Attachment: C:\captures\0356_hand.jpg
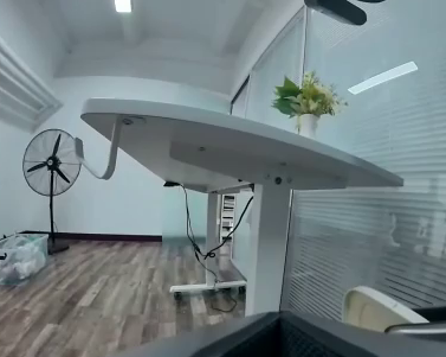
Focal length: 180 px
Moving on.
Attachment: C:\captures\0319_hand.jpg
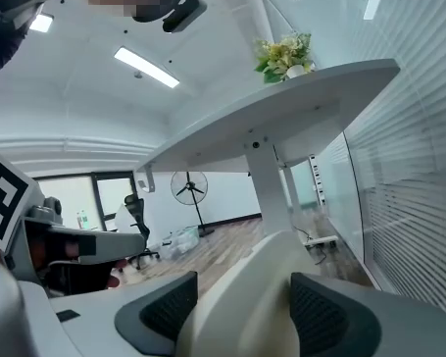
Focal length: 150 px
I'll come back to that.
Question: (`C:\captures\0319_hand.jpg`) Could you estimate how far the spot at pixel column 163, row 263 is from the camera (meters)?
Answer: 1.68 m.

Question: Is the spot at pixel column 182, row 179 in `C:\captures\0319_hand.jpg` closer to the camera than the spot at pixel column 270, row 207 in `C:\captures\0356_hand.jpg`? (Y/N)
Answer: N.

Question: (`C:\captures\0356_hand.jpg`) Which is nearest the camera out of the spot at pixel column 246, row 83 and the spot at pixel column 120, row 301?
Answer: The spot at pixel column 120, row 301.

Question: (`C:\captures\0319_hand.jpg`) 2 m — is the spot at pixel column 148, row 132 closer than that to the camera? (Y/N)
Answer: N.

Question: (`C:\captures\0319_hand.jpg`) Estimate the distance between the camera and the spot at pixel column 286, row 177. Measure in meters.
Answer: 1.08 m.

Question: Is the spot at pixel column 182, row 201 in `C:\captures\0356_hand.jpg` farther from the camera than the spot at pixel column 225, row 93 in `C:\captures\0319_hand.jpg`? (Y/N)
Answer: N.

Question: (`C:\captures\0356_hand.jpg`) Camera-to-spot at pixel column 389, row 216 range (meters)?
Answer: 0.39 m.

